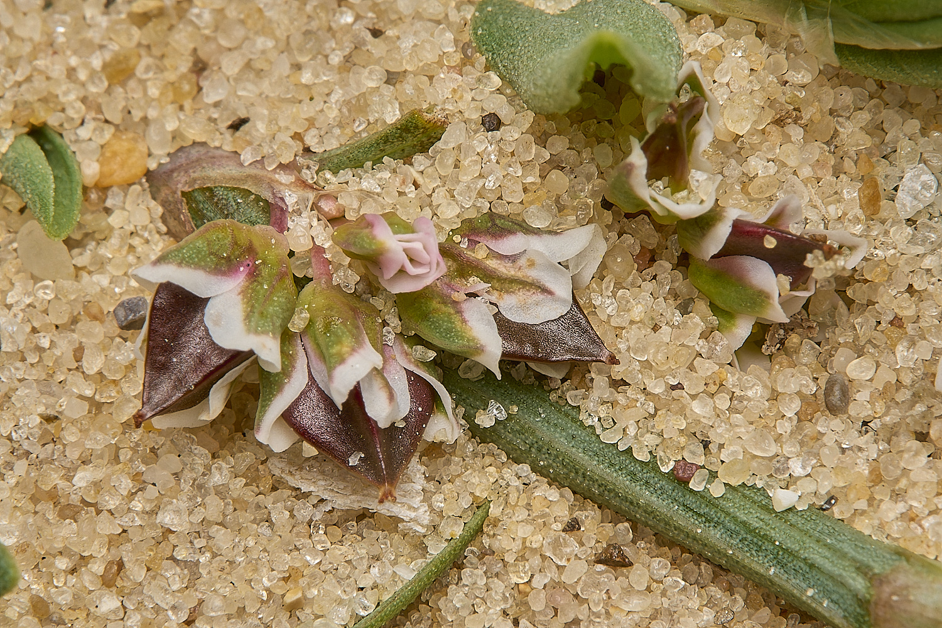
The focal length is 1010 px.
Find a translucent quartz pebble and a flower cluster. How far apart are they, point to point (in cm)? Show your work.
Translucent quartz pebble: at (43, 254), depth ≈ 3.0 cm
Flower cluster: at (350, 334), depth ≈ 2.6 cm
Difference in the image plane ≈ 1.0 cm
Depth difference = 3.0 - 2.6 = 0.4 cm
Distance = sqrt(difference in the image plane^2 + depth difference^2) = sqrt(1.0^2 + 0.4^2) = 1.1 cm
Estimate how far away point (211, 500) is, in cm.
2.9
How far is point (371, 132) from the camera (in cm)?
3.1
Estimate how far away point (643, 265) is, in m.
0.030
